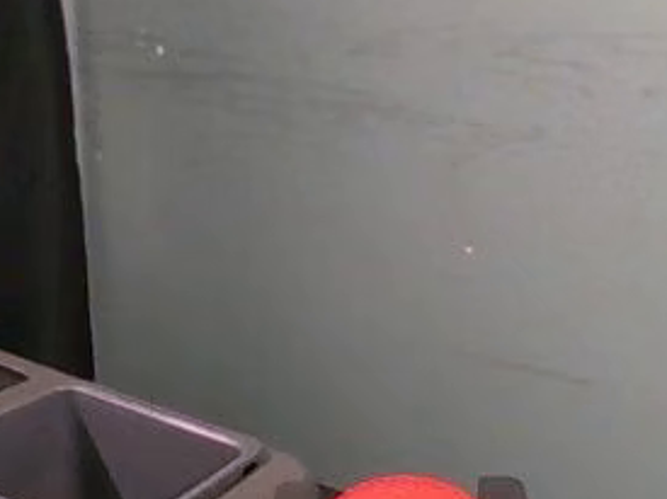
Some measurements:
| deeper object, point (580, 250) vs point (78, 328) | point (78, 328) |
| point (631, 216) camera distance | 27.0 inches |
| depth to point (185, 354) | 38.1 inches |
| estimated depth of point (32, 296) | 37.6 inches |
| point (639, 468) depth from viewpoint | 29.1 inches |
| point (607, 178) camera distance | 27.1 inches |
